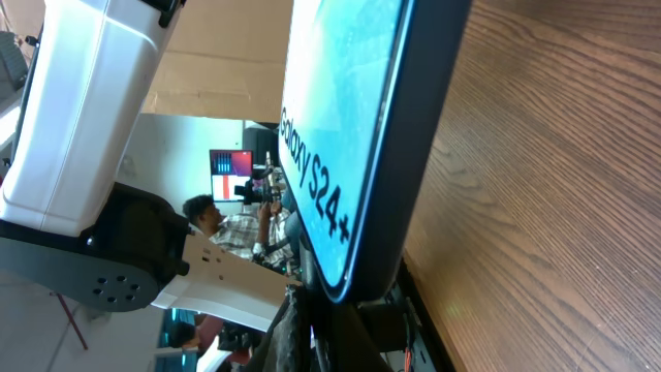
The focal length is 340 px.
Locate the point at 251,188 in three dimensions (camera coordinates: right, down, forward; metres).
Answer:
(-0.612, 0.036, 2.692)

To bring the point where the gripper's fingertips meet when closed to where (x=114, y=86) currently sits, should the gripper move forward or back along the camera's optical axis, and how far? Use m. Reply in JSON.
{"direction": "forward", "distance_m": 0.102}

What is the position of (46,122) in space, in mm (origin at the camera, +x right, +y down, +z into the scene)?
(-171, -38, 202)

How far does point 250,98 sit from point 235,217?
68.36 inches

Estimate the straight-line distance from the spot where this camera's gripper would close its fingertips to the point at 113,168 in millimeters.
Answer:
206

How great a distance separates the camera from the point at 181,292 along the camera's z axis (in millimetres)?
295

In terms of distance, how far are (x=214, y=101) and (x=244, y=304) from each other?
1.845 ft

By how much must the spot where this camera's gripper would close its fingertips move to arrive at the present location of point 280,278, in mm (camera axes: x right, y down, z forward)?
(-53, 71, 281)

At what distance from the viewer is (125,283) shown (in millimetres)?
260

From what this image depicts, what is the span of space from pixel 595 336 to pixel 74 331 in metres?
4.770

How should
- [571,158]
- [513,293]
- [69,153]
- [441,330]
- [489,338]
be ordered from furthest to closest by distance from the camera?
1. [441,330]
2. [489,338]
3. [513,293]
4. [571,158]
5. [69,153]

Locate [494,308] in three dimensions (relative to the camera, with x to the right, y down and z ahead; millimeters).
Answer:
(170, 127, 341)

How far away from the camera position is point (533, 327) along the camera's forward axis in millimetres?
294

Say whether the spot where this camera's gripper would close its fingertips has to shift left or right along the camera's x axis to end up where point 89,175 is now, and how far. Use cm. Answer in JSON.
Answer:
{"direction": "left", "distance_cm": 16.0}

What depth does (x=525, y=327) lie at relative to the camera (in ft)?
0.992

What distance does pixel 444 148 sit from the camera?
42.8cm

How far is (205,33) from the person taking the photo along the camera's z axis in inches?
27.03

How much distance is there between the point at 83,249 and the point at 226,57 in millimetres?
572

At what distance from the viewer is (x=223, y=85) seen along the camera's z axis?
74.8 centimetres

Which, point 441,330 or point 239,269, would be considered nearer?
point 239,269

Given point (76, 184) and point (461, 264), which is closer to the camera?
point (76, 184)

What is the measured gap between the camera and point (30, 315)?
346.5cm

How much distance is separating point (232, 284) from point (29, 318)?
14.843 ft

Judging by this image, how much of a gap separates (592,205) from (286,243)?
1.749 metres

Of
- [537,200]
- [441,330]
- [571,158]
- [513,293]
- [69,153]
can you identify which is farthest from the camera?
[441,330]

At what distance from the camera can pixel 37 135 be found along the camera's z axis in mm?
205

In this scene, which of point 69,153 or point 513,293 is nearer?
point 69,153
